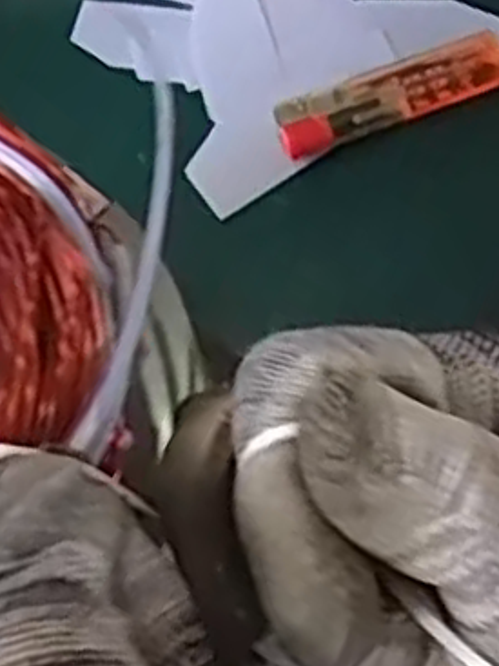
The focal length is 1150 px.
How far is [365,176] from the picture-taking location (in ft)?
1.327

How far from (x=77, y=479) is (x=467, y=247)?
27.1 centimetres

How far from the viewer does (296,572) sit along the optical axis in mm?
164

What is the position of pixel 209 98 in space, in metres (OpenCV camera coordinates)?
(-0.015, -0.085, 0.414)

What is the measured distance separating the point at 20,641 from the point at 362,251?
0.287 meters

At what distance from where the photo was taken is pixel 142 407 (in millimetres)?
222

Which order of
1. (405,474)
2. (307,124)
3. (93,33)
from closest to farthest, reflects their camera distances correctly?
(405,474) → (307,124) → (93,33)

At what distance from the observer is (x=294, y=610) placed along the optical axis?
0.164 m

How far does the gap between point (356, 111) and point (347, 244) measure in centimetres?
4.8

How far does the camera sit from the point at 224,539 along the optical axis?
0.576 ft

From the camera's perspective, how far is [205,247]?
398mm

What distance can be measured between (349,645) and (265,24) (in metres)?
0.308

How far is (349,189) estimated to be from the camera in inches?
15.90

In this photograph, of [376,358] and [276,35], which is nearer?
[376,358]

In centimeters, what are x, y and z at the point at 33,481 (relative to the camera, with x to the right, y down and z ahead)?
(-3.1, 2.1, 17.3)

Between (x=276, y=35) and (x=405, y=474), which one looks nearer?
(x=405, y=474)

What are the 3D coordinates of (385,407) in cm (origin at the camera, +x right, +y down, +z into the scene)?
(1.9, 1.0, 16.2)

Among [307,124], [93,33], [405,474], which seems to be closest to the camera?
[405,474]

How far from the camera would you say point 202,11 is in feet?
1.405

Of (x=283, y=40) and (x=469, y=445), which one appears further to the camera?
(x=283, y=40)

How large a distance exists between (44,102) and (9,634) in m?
0.320

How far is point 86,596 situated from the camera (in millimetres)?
150
